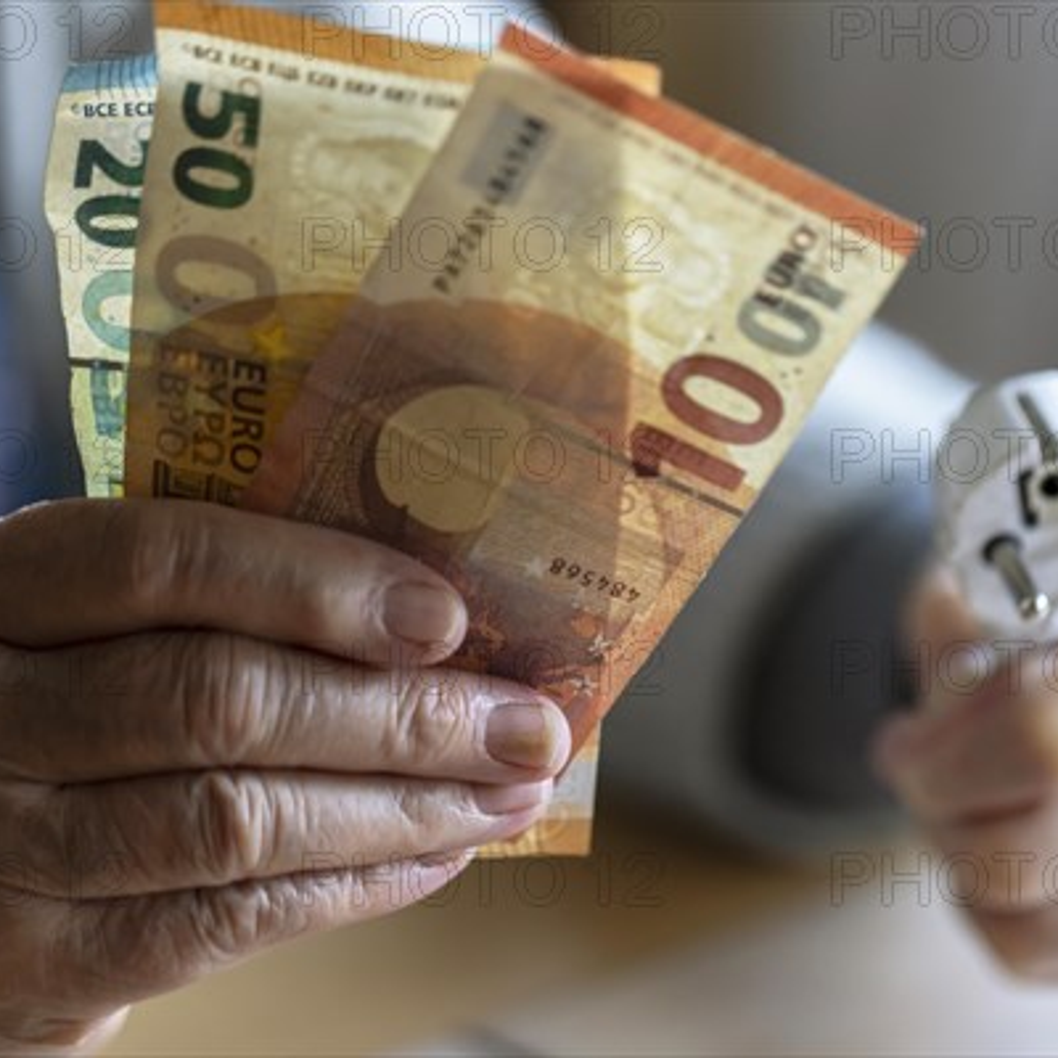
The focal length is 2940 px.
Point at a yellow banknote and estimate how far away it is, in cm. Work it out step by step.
Position in the image: (580, 363)
Opposite edges: (461, 665), (723, 133)
Apparent size = sqrt((723 - 461)^2 + (665 - 133)^2) = 593 px
Actual size ≈ 8.3 cm
Depth = focal length * actual size / apparent size = 2940 * 8.3 / 593 = 41.2 cm
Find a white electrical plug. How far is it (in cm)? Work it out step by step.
Position in the image: (1046, 506)
Opposite edges: (1038, 374), (1054, 638)
Apparent size = sqrt((1054 - 1038)^2 + (638 - 374)^2) = 264 px
Actual size ≈ 4.2 cm
Depth = focal length * actual size / apparent size = 2940 * 4.2 / 264 = 46.8 cm
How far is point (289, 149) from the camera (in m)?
0.41
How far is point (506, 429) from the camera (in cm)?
41.6
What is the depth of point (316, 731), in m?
0.42
